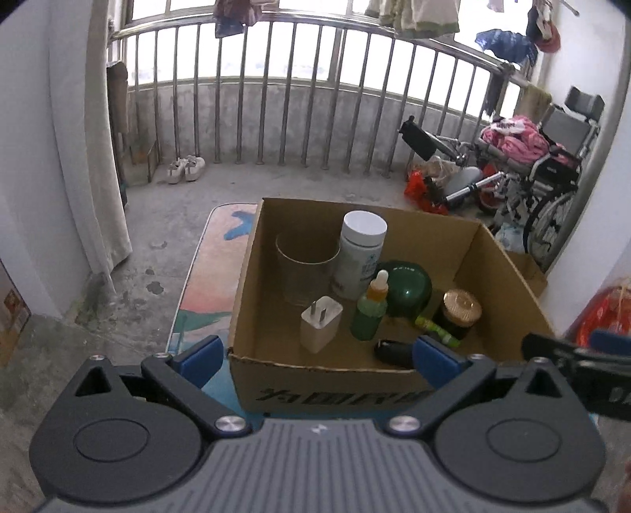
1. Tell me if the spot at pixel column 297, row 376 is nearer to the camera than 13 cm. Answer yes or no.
no
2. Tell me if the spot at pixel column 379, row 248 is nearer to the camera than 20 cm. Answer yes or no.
no
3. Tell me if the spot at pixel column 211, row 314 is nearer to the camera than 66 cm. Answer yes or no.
yes
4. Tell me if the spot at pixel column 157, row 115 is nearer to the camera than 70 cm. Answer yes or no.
no
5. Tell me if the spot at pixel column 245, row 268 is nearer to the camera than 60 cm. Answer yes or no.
yes
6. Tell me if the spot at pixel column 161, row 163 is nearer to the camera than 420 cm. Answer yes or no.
yes
